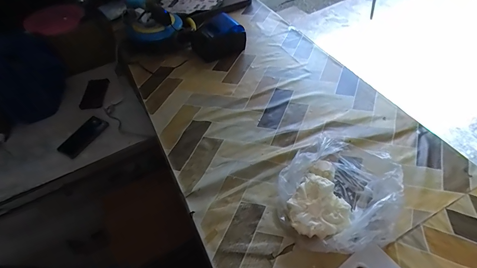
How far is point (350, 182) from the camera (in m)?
0.51
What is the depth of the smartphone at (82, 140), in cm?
92.4
